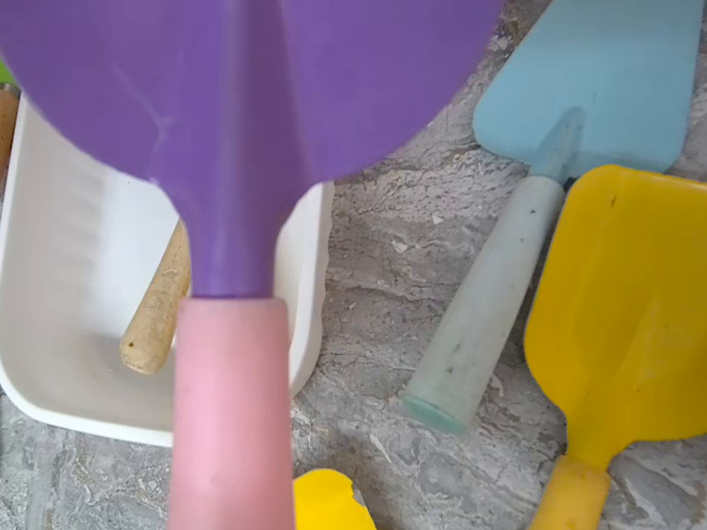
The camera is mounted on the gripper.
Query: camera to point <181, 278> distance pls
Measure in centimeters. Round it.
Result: Somewhere near 23 cm.
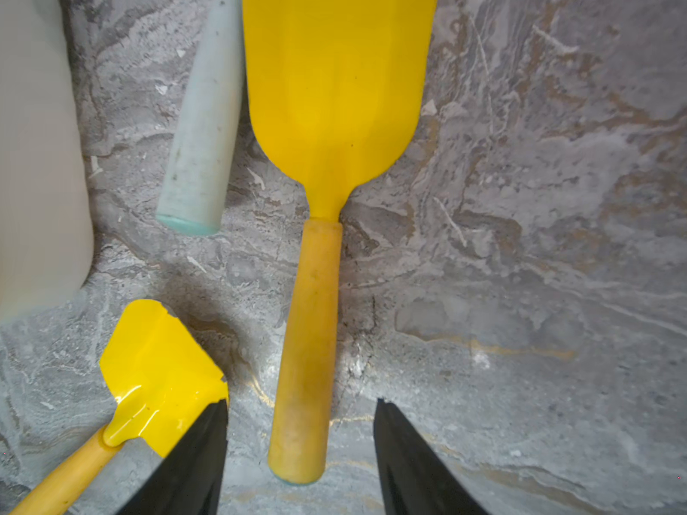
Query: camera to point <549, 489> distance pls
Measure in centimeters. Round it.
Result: Somewhere near 14 cm.
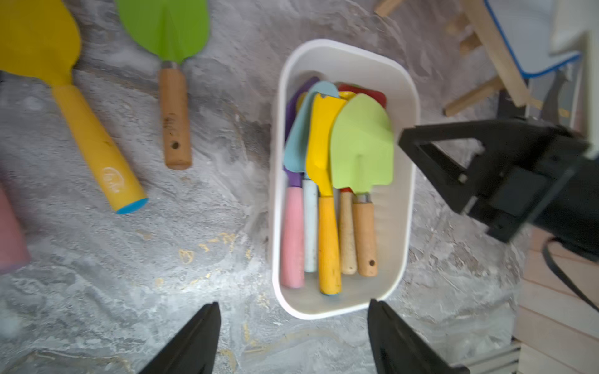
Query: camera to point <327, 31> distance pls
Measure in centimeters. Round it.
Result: Somewhere near 25 cm.
